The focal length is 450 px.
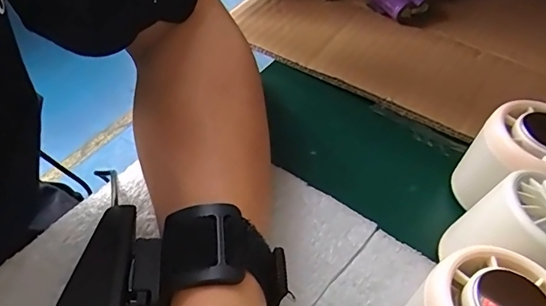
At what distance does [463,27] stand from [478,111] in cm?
10.8

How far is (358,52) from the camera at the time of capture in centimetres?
36.1

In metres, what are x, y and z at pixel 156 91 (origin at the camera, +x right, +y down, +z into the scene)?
(-0.063, -0.033, 0.244)

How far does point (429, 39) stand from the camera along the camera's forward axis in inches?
15.05

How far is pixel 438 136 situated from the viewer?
315 mm

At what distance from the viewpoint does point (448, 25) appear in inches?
15.34

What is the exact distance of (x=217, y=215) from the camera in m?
0.178

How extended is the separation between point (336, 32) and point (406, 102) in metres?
0.090

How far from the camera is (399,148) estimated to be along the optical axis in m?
0.311

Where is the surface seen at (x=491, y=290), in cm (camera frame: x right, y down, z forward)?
(8.5, 5.4, 17.8)

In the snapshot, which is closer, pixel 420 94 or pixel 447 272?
pixel 447 272

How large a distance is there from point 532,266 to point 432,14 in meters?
0.273

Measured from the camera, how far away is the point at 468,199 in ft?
0.875

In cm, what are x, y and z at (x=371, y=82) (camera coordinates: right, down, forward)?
(7.0, -4.9, 33.2)

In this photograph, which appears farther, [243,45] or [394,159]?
[394,159]

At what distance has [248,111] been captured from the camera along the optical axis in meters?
0.240

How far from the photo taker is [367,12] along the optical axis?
406 mm

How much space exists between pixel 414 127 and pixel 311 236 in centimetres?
12.6

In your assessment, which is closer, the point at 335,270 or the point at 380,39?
the point at 335,270

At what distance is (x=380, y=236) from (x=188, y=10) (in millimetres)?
163

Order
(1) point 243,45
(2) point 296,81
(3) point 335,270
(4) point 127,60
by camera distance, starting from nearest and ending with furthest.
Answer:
(3) point 335,270, (1) point 243,45, (2) point 296,81, (4) point 127,60

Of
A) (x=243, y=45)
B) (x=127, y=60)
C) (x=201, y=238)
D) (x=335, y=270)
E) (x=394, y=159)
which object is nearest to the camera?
(x=201, y=238)

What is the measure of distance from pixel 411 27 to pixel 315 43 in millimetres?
83
